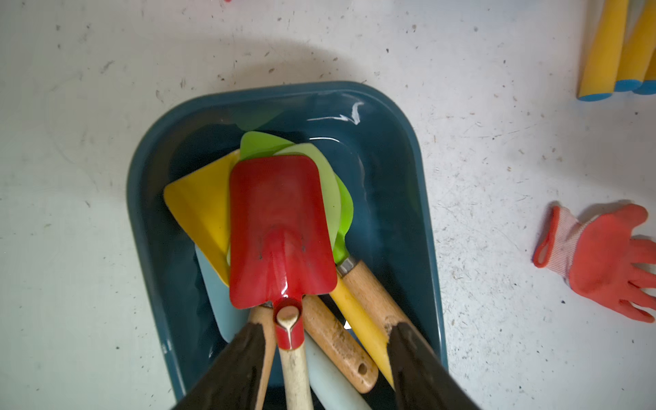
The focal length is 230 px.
Query: How far off is pixel column 139, row 311 from whoever took this picture?
(A) 12 centimeters (B) 9 centimeters (C) 17 centimeters
Result: (C) 17 centimeters
Query: Between pixel column 210, row 85 and pixel column 257, row 216, how far is it?
(A) 41 centimeters (B) 10 centimeters (C) 21 centimeters (D) 81 centimeters
Result: (B) 10 centimeters
Query: Straight-line distance, pixel column 151, row 52 to pixel column 556, row 55?
(A) 82 centimeters (B) 170 centimeters (C) 40 centimeters
Result: (C) 40 centimeters
Query: Tell me: pixel column 477, row 47 or pixel column 151, row 52, which is nearer the camera?
(A) pixel column 477, row 47 (B) pixel column 151, row 52
Result: (B) pixel column 151, row 52
Query: Tell me the distance between pixel column 139, row 311 and pixel column 495, row 384.
(A) 37 centimeters (B) 104 centimeters (C) 52 centimeters (D) 73 centimeters
Result: (A) 37 centimeters
